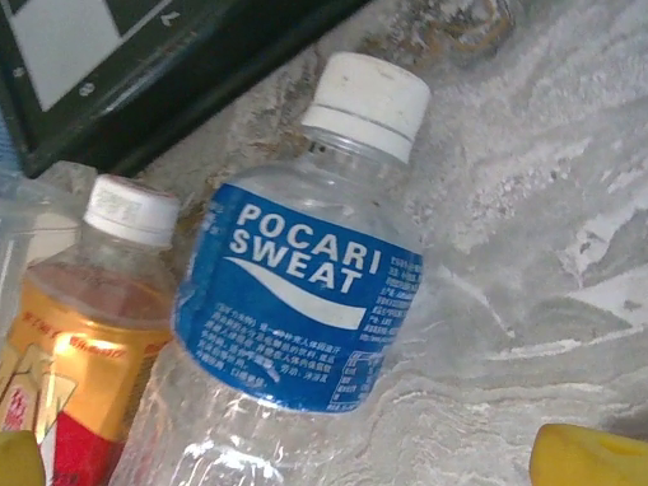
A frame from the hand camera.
Seen from the camera, does reaching the reddish bottle @ (x=65, y=392) from its right put the hand between the Pocari Sweat bottle @ (x=294, y=328) and the reddish bottle @ (x=65, y=392)?
a. no
b. yes
Answer: b. yes
If a wiper moved rightward across the whole photo, which would it pass later, the reddish bottle @ (x=65, y=392) or the Pocari Sweat bottle @ (x=294, y=328)?
a. the reddish bottle
b. the Pocari Sweat bottle
Answer: b. the Pocari Sweat bottle
